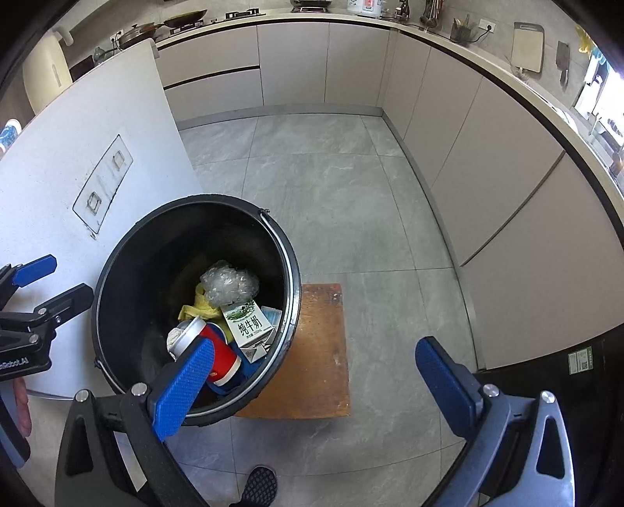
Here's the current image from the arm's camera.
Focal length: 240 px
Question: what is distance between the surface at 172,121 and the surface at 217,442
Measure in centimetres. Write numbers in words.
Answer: One hundred five centimetres

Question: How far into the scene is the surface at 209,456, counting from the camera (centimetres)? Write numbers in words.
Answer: Sixty-two centimetres

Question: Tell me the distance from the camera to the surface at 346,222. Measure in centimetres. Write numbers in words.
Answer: One hundred six centimetres

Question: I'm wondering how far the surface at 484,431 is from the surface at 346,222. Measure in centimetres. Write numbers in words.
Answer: One hundred five centimetres

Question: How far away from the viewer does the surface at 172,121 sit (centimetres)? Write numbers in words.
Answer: Forty-eight centimetres

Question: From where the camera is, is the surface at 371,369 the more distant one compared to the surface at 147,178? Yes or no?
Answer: Yes

